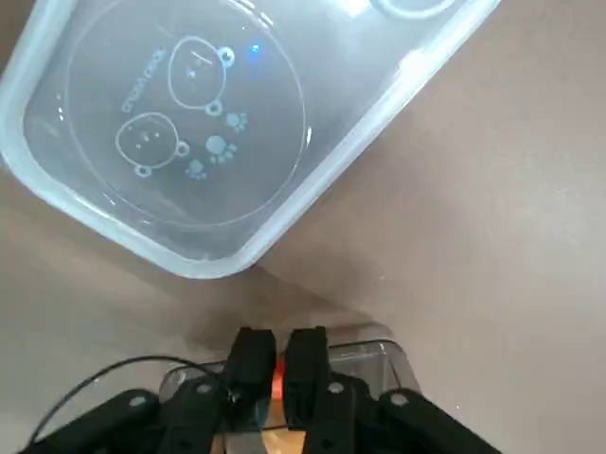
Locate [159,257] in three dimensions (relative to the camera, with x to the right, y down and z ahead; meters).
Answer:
(-0.067, 0.012, 0.167)

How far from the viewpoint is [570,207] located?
175 mm

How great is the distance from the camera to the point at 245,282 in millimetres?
181

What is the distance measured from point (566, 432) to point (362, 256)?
0.774 ft

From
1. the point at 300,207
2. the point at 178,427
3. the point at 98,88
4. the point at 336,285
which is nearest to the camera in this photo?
the point at 178,427

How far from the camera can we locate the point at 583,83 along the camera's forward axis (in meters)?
0.146

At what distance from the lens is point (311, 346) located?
0.127 metres

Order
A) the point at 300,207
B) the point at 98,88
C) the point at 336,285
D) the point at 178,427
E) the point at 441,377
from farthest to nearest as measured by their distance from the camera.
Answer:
1. the point at 441,377
2. the point at 336,285
3. the point at 300,207
4. the point at 98,88
5. the point at 178,427

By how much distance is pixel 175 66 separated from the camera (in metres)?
0.131

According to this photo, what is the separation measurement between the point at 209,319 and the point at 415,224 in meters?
0.114

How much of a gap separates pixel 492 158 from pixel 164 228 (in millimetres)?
147

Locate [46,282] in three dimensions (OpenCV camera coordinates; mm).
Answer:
(-123, 24, 172)

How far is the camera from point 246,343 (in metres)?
0.130

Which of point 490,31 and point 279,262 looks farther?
point 279,262

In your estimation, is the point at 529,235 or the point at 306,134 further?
the point at 529,235

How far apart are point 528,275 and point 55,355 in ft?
0.842

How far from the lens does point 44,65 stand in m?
0.127

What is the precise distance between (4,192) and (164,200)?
6.4cm

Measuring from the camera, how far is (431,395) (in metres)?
0.237

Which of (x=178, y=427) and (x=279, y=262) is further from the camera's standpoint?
(x=279, y=262)

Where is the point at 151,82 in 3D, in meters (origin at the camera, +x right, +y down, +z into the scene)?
(-0.056, -0.054, 0.133)

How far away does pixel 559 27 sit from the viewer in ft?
0.445

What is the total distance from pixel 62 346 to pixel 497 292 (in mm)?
235
